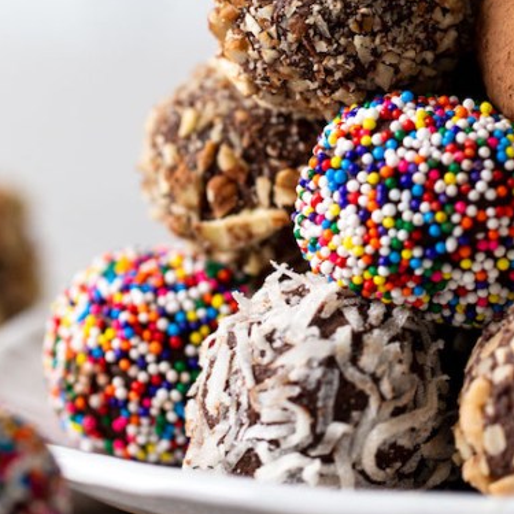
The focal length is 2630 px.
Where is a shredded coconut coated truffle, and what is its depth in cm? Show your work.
Location: (322, 392)
Edges: (202, 376), (446, 409)
Apparent size = sqrt((446 - 202)^2 + (409 - 376)^2) = 246 px
Actual size ≈ 2.7 cm
Depth = focal length * actual size / apparent size = 2630 * 2.7 / 246 = 28.9 cm
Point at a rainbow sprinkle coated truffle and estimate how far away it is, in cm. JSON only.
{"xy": [429, 207], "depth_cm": 28.6}
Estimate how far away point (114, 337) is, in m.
0.316
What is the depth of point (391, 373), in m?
0.289
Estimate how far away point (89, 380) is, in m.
0.318
